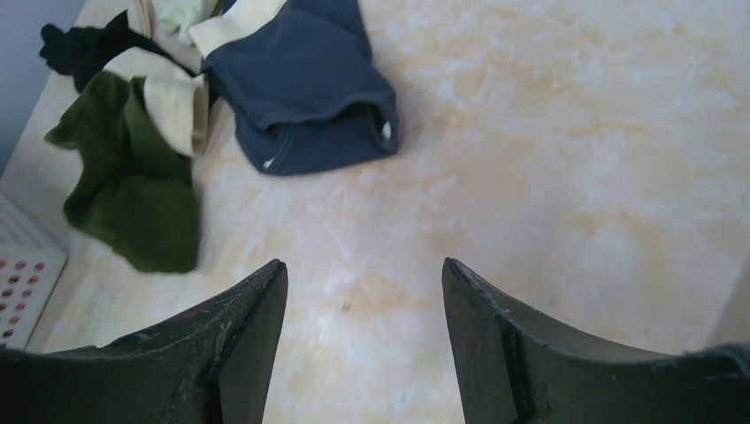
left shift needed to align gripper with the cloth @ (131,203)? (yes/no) yes
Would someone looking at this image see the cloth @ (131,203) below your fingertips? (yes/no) no
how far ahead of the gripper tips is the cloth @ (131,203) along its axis 119 mm
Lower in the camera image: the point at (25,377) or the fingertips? the point at (25,377)
